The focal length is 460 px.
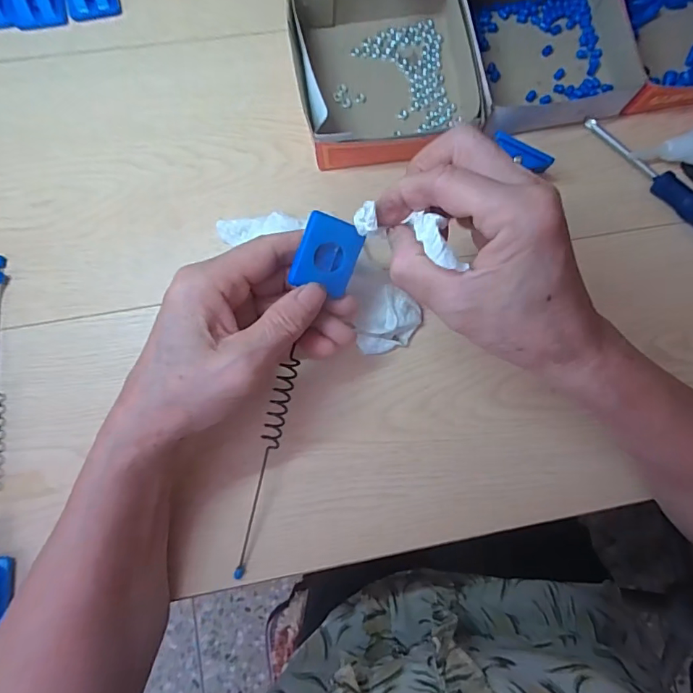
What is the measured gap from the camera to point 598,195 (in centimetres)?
33.6

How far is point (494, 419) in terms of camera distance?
0.319m

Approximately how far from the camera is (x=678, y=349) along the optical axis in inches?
12.31

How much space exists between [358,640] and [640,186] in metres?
0.432

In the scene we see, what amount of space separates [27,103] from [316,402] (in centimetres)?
29.6

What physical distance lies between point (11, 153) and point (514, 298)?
36.4cm

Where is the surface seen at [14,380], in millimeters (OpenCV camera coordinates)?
(-214, 23, 332)

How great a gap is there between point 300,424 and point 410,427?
0.076 metres

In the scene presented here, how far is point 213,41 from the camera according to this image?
37.0cm

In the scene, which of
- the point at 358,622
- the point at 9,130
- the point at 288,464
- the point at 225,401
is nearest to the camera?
the point at 225,401

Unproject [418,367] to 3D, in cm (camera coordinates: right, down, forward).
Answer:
(5.3, 1.5, 32.3)

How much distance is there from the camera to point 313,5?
335 mm

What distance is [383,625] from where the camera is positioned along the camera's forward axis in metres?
0.397

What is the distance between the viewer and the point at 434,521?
1.042 feet

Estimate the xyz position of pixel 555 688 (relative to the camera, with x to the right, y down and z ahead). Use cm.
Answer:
(12.0, 19.4, 24.9)

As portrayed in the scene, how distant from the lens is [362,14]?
348 mm

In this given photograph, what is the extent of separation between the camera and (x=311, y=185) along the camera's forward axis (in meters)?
0.341

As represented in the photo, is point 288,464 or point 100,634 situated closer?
point 100,634

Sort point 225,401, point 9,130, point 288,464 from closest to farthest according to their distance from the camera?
point 225,401 < point 288,464 < point 9,130

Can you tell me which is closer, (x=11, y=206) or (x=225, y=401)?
(x=225, y=401)

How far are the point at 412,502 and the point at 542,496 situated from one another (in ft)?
0.301

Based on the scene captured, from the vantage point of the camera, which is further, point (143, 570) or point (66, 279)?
point (66, 279)

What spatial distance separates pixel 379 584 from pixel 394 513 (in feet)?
0.464
